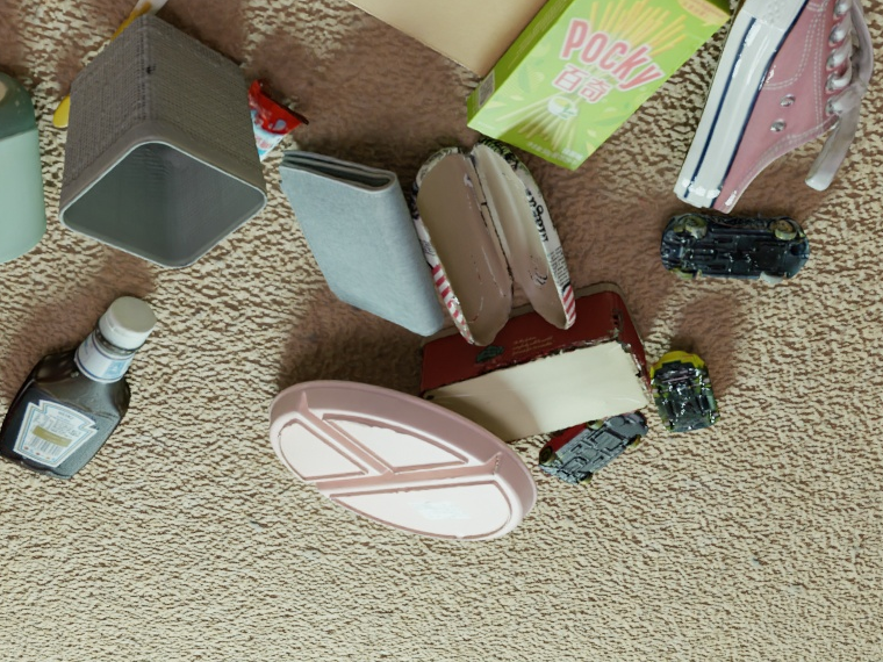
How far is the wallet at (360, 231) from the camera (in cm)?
72.9
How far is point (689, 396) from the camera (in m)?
0.84
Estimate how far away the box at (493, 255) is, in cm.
73.2
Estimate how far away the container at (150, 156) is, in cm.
63.8
